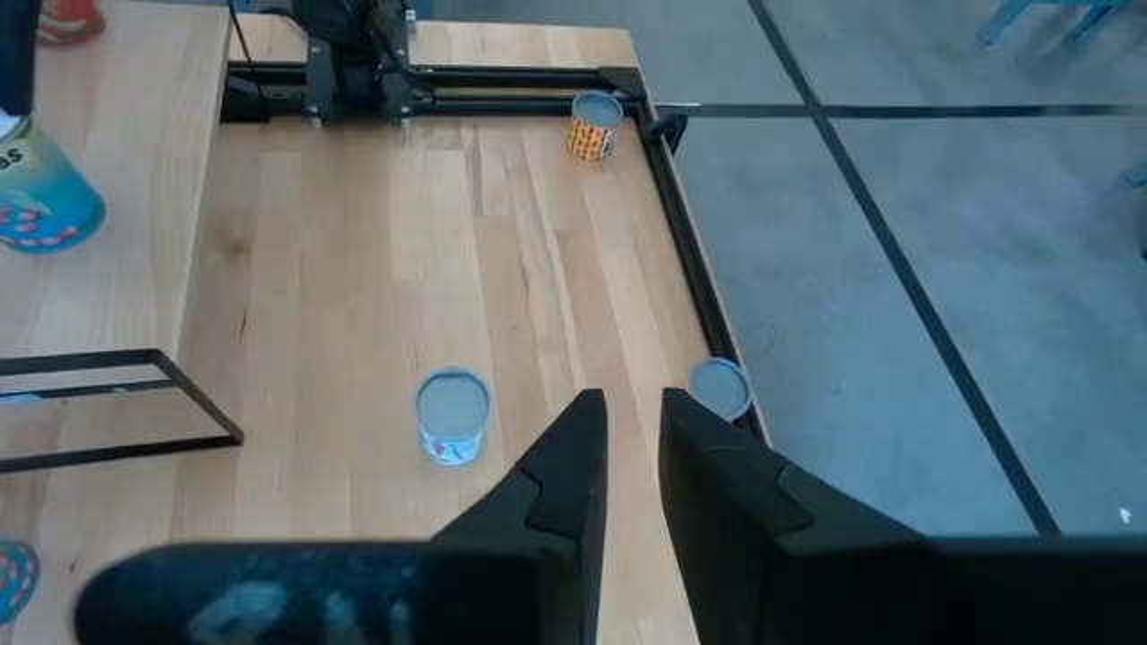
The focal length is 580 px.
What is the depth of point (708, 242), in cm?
186.6
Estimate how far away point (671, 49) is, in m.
2.36
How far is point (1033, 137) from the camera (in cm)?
251.8
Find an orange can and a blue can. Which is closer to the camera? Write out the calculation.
Orange can: at (599, 113), depth ≈ 73.0 cm
Blue can: at (49, 199), depth ≈ 39.3 cm
Comparison: 39.3 < 73.0
Closer: blue can
